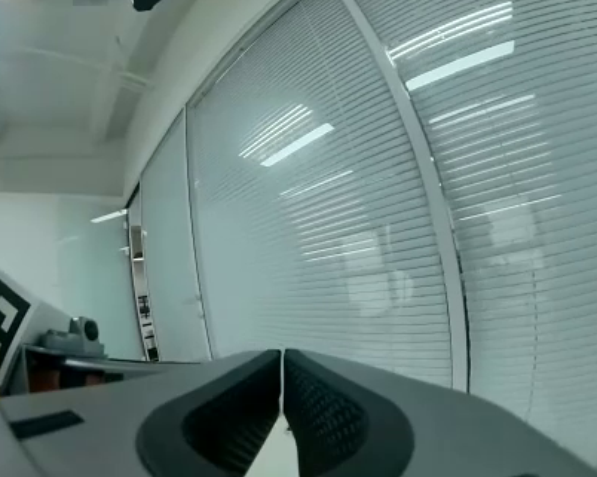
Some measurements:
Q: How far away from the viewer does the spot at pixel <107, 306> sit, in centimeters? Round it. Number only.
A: 214
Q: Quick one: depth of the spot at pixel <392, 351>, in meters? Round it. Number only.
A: 0.52
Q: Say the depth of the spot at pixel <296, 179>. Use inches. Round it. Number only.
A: 28
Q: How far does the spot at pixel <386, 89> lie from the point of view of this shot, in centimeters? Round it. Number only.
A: 51
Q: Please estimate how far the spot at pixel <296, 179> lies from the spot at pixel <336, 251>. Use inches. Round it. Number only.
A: 11
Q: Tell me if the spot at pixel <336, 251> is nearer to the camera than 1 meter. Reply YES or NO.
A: YES
